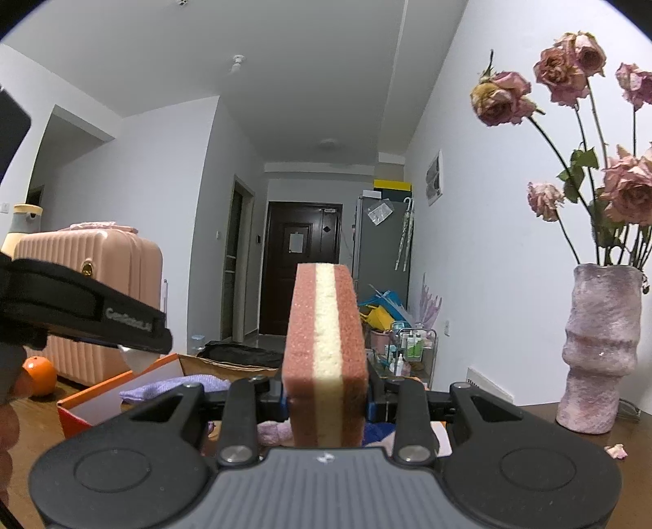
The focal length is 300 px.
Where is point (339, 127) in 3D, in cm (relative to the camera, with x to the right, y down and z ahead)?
(14.4, -195.9, 318.2)

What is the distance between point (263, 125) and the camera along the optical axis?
320.3 centimetres

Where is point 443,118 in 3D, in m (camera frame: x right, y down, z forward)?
(0.822, -1.239, 1.769)

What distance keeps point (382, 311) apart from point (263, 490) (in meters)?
2.52

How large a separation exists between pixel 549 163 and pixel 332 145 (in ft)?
11.35

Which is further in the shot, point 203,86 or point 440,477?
point 203,86

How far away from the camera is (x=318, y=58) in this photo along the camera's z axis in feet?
6.33

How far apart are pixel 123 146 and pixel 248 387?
12.221ft

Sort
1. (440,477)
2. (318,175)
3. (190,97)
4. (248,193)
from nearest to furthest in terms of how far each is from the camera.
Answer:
(440,477) < (190,97) < (248,193) < (318,175)

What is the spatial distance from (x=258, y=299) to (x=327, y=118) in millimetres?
2926

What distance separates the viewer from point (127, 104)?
2.32m

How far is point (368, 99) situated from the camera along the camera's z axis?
99.52 inches

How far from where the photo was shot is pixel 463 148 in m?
1.44

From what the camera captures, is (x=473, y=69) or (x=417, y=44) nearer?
(x=473, y=69)

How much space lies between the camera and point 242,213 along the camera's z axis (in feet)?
13.24

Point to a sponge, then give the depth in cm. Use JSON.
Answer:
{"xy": [324, 350], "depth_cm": 10.8}

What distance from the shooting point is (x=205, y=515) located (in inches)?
1.45

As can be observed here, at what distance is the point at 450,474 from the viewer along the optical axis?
4.7 cm
